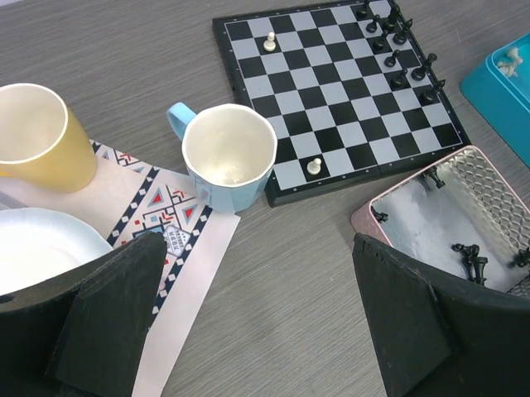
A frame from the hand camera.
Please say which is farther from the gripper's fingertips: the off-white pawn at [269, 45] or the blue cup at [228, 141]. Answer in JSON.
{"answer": "off-white pawn"}
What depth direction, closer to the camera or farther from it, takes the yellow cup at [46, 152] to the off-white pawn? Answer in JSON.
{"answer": "farther"}
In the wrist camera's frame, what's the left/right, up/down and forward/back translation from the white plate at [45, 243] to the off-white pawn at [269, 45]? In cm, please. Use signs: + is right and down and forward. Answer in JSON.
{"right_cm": 22.5, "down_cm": -25.1, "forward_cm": 11.4}
